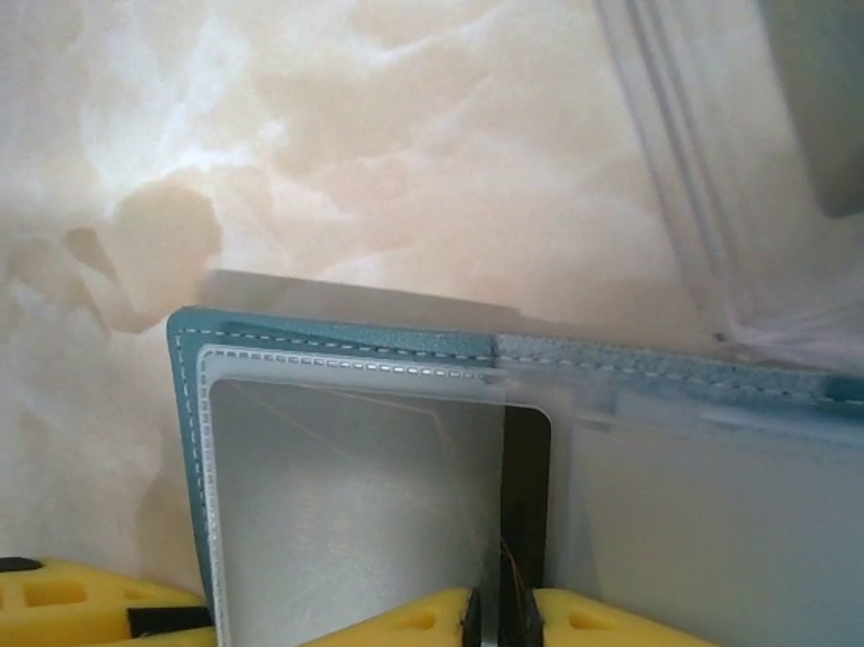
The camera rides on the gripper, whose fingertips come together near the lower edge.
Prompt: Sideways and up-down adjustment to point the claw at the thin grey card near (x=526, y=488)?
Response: right by 0.3 cm; up by 1.8 cm

